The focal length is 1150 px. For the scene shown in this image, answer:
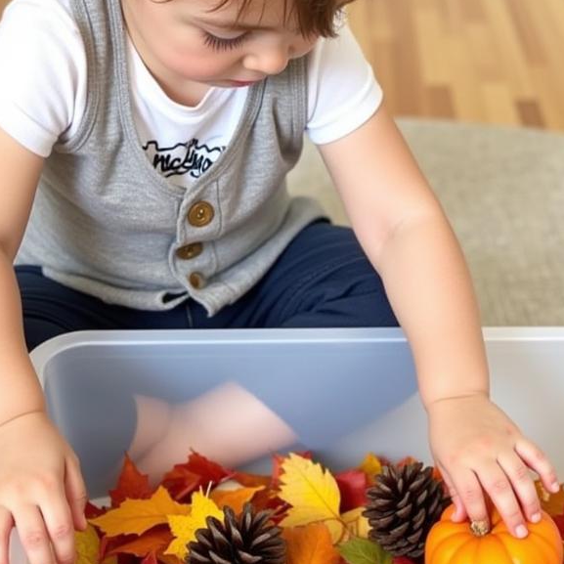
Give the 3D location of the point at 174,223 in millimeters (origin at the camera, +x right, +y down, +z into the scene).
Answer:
(-80, -43, 855)

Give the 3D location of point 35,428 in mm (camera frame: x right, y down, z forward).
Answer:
(-139, 82, 656)

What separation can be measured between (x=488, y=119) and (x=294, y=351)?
2.33ft

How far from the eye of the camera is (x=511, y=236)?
3.92ft

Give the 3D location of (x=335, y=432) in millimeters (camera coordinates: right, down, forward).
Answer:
(41, 115, 888)

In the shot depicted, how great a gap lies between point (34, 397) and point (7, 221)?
13cm

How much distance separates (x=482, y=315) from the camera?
1.07 meters

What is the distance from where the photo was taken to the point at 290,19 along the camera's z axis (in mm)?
645

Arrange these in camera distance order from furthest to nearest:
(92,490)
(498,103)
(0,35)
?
(498,103) → (92,490) → (0,35)

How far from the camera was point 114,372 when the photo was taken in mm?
834

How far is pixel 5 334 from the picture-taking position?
0.70 m

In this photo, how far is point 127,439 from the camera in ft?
2.87

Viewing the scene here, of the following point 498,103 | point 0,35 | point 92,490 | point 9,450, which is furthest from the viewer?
point 498,103

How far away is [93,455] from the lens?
874 mm

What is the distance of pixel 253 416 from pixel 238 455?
0.03 m

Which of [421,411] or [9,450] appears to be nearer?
[9,450]

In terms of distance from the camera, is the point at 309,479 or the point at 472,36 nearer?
the point at 309,479

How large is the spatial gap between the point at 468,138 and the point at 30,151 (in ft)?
2.41

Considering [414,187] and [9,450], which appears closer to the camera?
[9,450]

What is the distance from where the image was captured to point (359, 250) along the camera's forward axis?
0.90 metres

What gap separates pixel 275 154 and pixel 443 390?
0.23 meters

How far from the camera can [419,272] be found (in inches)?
31.4

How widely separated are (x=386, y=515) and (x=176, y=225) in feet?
0.85
